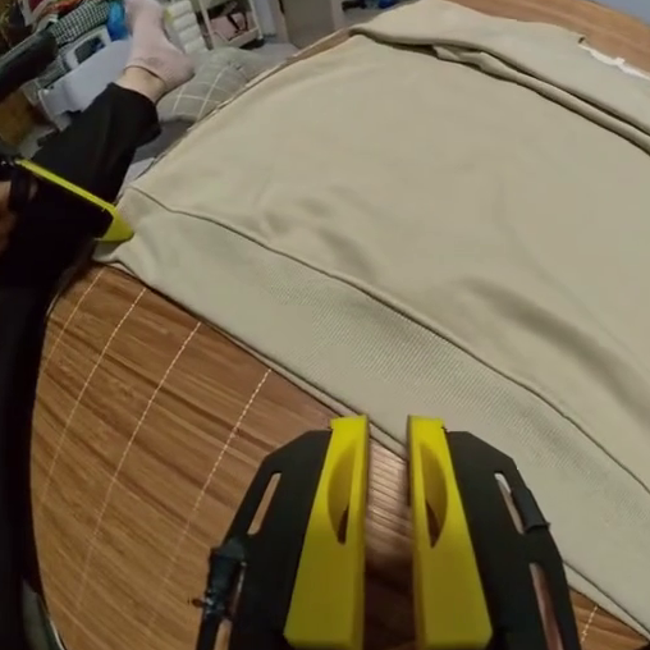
Prompt: What's the distance from my viewpoint to the spot at [316, 128] (cm)? Answer in a sentence.
Response: Its depth is about 33.8 cm.

Prompt: Tell me whether the spot at [458, 275] is closer to the camera than the spot at [383, 494]. Return a boolean.
Response: false

Prompt: The spot at [348, 367] vs the spot at [122, 356]: is the first one nearer the camera? Return a boolean.
Response: true

Prompt: Checking: how far is the spot at [596, 268] from my camera right now (cm)? Tell me briefly.
Response: Close to 20.8 cm.

Prompt: Camera distance of the spot at [630, 219] (cm)? Tell me briefly.
Response: Close to 22.3 cm.

Prompt: From the spot at [348, 367], how far is the spot at [316, 128] (cm)? Answer in a sentence.
Response: The distance is about 25.2 cm.

Prompt: how far is the spot at [383, 494] from the spot at [122, 356] in real life
Answer in cm. Answer in a sentence.
Response: That's roughly 21.9 cm.

